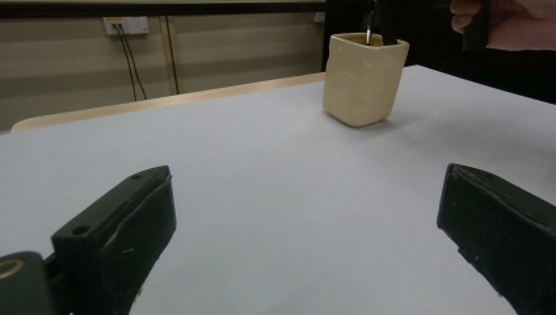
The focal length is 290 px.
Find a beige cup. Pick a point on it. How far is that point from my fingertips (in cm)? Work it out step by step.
Where the fingertips would meet: pixel (302, 176), depth ≈ 11.4 cm
Beige cup: pixel (363, 67), depth ≈ 34.4 cm
Forward = object depth − fingertip depth = 34.4 − 11.4 = 23.0 cm
Right of the fingertips ≈ 9.4 cm
Down from the fingertips ≈ -11.7 cm
Total distance = √(forward² + right² + down²) = √(23.0² + 9.4² + (-11.7)²) = 27.5 cm
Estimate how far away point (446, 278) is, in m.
0.20
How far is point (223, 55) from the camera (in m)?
1.55
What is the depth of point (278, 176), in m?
0.29
